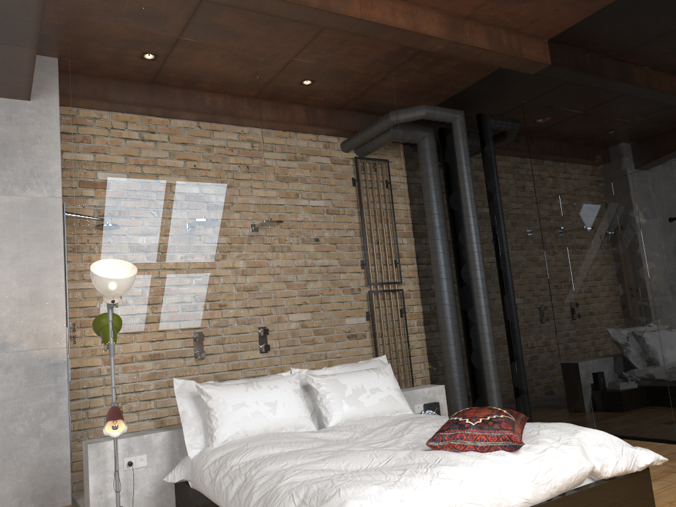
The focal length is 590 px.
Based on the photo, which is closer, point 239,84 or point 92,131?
point 92,131

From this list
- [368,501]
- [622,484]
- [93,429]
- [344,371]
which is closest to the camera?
[368,501]

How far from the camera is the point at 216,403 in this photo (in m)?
3.60

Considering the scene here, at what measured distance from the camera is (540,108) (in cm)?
519

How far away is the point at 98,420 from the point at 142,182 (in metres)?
1.63

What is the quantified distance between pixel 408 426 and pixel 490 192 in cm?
294

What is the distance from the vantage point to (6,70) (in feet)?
13.3

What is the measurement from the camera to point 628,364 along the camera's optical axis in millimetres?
4513

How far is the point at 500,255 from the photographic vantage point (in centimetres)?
560

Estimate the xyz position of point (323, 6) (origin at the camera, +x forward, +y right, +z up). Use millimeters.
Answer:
(3899, -95, 1647)

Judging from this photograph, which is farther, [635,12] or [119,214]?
[635,12]

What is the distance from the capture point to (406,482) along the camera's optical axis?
2335 mm

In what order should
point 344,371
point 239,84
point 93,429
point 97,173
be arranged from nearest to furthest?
point 93,429 < point 97,173 < point 344,371 < point 239,84

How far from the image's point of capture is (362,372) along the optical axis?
13.9 feet

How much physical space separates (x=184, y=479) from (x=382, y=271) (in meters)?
2.40

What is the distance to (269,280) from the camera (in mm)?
4526

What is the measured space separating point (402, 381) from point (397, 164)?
195 centimetres

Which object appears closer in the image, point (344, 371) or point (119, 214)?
point (119, 214)

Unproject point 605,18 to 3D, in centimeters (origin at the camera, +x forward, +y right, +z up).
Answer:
(465, 212, 187)

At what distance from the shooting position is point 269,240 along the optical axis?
180 inches

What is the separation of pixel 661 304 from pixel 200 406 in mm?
3350

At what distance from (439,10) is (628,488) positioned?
3.51 metres

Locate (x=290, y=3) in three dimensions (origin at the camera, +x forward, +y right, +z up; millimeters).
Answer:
(3791, -310, 1618)
